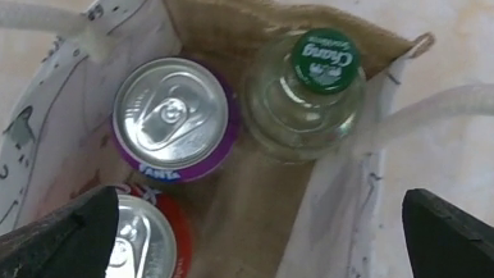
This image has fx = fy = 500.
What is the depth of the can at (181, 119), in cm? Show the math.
True span ≈ 6.0 cm
Edges: (113, 119), (238, 119)
Span in pixels = 238 − 113 = 125 px
Distance from the camera = focal length × true span ÷ span in pixels = 500 × 6.0 ÷ 125 = 24.0 cm
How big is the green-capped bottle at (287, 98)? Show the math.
True span ≈ 6.1 cm
Edges: (243, 106), (363, 85)
Span in pixels = √((363 − 243)² + (106 − 85)²) = 122 px
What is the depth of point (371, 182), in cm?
21.0
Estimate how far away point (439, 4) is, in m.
0.384
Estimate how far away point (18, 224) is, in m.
0.221
